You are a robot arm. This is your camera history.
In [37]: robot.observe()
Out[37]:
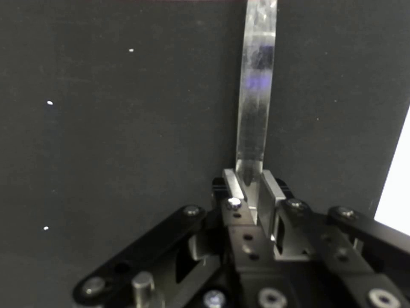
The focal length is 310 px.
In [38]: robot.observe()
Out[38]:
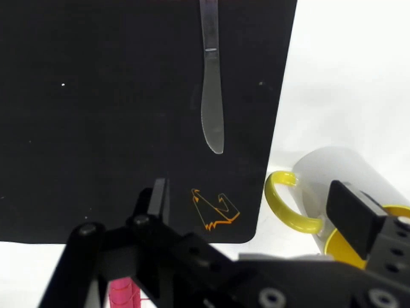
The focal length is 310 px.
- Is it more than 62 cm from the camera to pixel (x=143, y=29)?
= Nope.
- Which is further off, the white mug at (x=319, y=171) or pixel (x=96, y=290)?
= white mug at (x=319, y=171)
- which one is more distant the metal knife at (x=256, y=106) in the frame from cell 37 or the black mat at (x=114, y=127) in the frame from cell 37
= black mat
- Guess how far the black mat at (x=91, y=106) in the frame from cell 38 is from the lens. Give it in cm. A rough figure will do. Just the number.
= 29
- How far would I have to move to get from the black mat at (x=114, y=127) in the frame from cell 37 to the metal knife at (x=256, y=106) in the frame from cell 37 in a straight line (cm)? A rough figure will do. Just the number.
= 8
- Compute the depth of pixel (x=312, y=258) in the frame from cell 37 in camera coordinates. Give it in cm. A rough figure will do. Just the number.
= 10
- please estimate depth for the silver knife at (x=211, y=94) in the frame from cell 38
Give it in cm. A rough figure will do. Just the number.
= 29
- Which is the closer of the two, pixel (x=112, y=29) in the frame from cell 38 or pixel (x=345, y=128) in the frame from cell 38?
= pixel (x=112, y=29) in the frame from cell 38
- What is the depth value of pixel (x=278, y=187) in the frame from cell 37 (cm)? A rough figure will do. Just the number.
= 15
